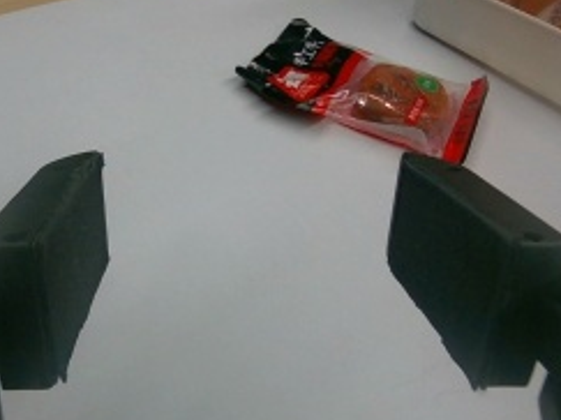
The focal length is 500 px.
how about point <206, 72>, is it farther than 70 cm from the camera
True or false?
false
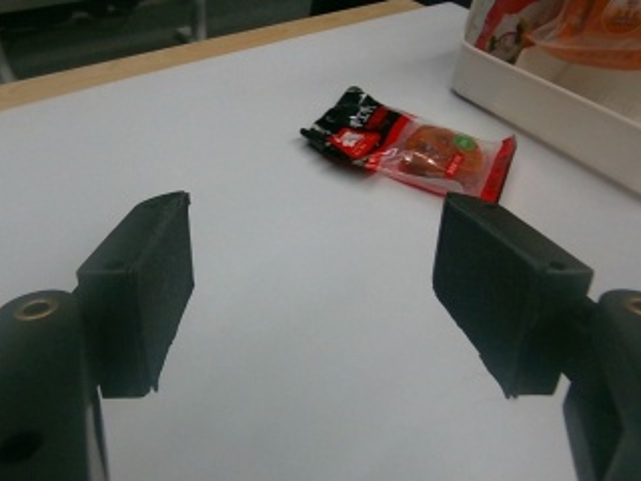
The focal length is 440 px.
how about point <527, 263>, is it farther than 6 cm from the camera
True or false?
true
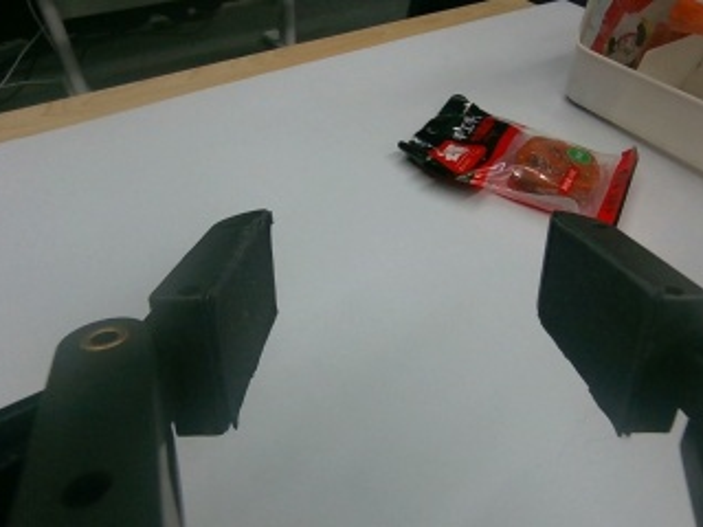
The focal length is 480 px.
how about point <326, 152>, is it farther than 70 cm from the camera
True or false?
false
